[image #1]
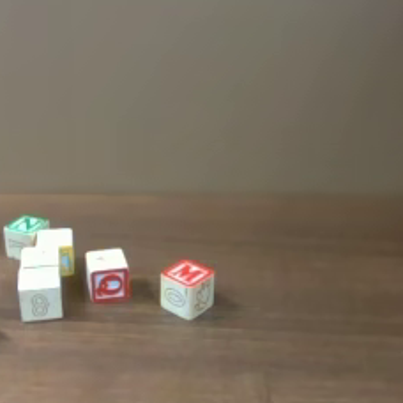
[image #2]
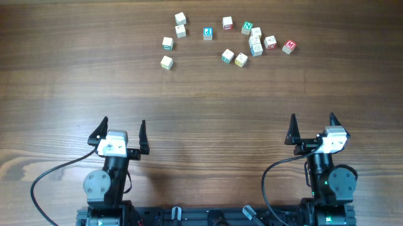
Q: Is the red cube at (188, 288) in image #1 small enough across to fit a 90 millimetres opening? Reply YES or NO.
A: YES
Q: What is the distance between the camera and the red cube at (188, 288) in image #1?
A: approx. 415 millimetres
